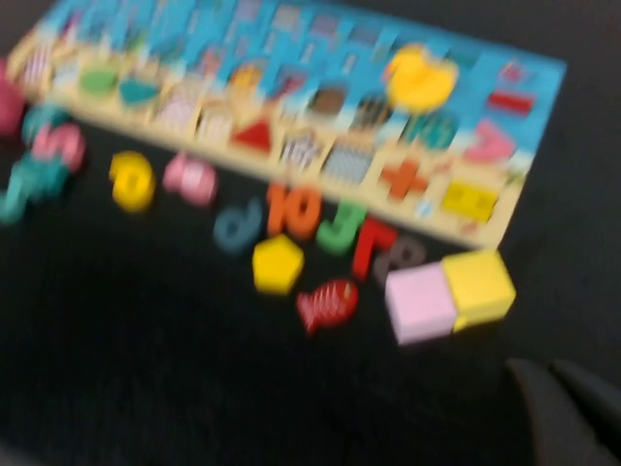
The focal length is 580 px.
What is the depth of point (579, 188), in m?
0.446
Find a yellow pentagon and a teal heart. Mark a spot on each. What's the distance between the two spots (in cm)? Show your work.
Yellow pentagon: at (277, 256), depth: about 41.3 cm
Teal heart: at (137, 92), depth: about 50.7 cm
Offset across the image: about 18.6 cm
Depth offset = 50.7 - 41.3 = 9.4 cm
Total distance = sqrt(offset across the image^2 + depth offset^2) = sqrt(18.6^2 + 9.4^2) = 20.8 cm
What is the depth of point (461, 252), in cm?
42.7
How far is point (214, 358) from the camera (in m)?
0.391
